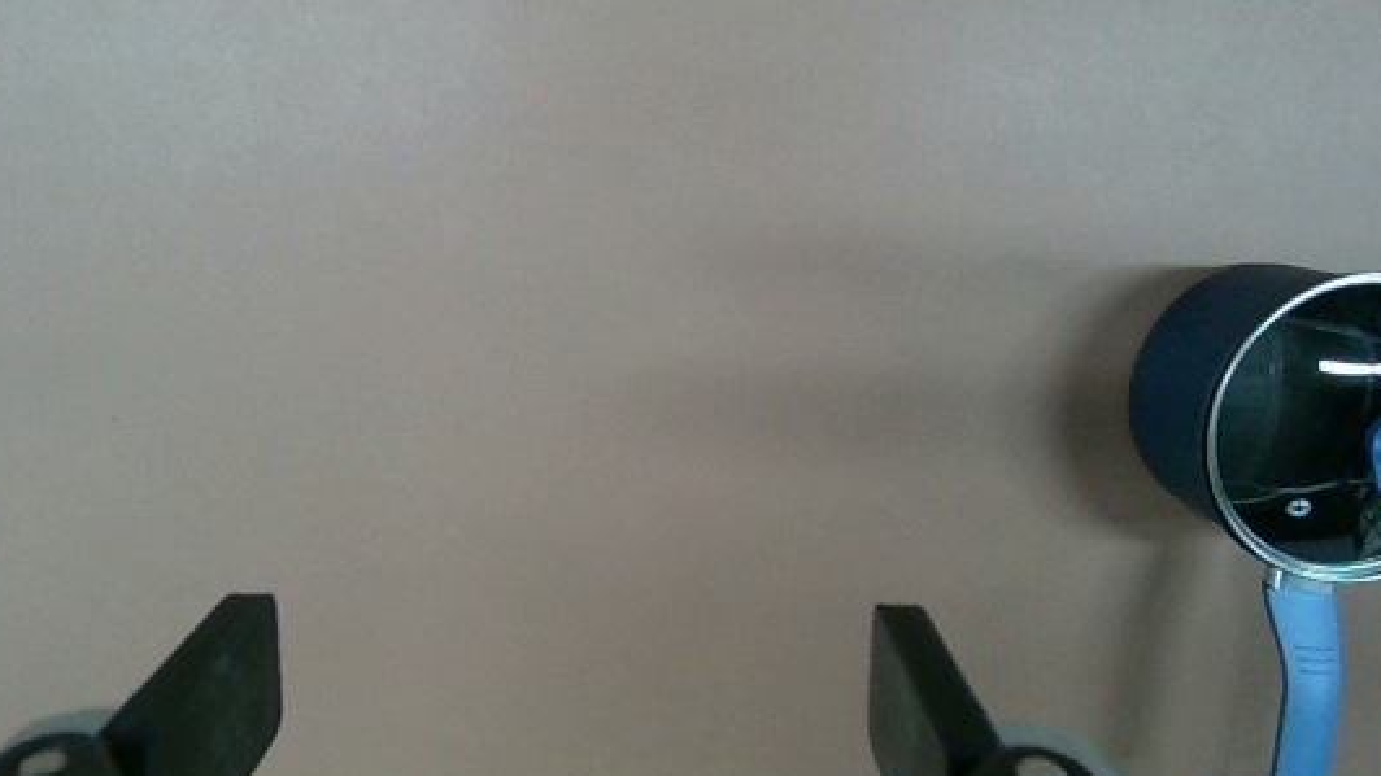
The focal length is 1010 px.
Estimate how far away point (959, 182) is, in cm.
59.1
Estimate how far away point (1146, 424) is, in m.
0.597
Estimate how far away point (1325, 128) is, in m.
0.599
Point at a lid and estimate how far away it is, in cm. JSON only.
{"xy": [1338, 406], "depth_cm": 59.0}
